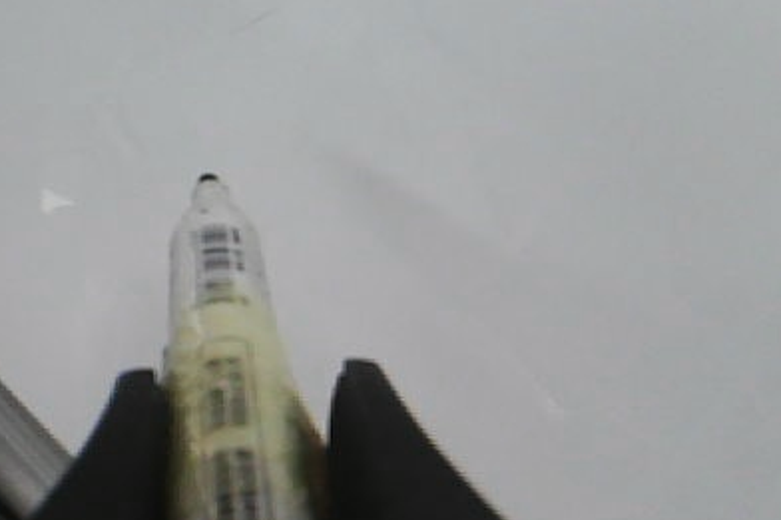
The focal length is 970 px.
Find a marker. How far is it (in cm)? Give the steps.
Location: (248, 459)
Endpoints: (173, 430), (310, 423)
Size in the image = sqrt((310 - 173)**2 + (430 - 423)**2) = 137 px
Physical size ~ 1.4 cm
Distance = focal length * physical size / size in the image = 970 * 1.4 / 137 = 9.9 cm
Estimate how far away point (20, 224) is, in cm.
29.1
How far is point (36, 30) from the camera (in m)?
0.30
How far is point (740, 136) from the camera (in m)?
0.22
